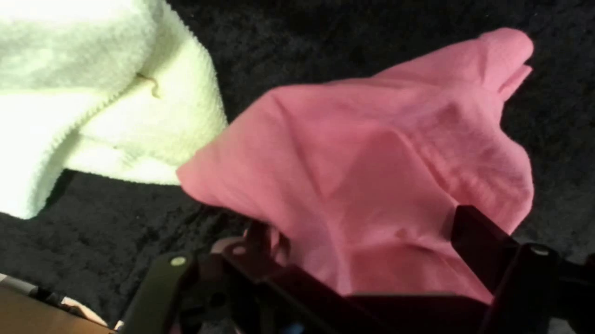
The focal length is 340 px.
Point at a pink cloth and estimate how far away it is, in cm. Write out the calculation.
Position in the image: (362, 162)
Opposite edges: (181, 166), (530, 165)
Span in pixels = sqrt((530 - 181)**2 + (166 - 165)**2) = 349 px
True span ~ 16.3 cm
Depth = focal length * true span / span in pixels = 340 * 16.3 / 349 = 15.9 cm
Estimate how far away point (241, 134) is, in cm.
14.7
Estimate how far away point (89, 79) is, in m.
0.117
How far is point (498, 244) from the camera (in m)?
0.126
